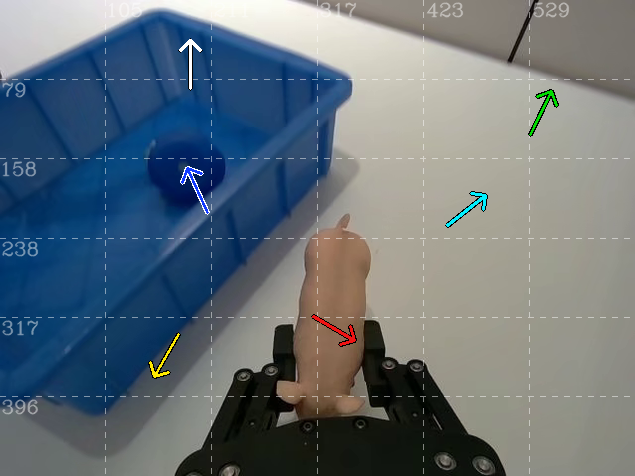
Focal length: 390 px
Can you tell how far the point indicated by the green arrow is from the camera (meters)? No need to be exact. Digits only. 0.37
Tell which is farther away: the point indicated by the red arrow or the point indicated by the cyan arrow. point indicated by the cyan arrow
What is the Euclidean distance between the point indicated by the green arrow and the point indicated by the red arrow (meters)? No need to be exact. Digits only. 0.35
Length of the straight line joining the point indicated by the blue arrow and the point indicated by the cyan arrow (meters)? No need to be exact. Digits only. 0.21
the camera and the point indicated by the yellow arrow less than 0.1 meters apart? no
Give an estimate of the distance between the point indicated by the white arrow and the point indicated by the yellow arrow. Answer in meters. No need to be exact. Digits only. 0.24
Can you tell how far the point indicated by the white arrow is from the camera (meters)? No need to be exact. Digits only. 0.29
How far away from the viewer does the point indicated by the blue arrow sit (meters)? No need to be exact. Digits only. 0.25
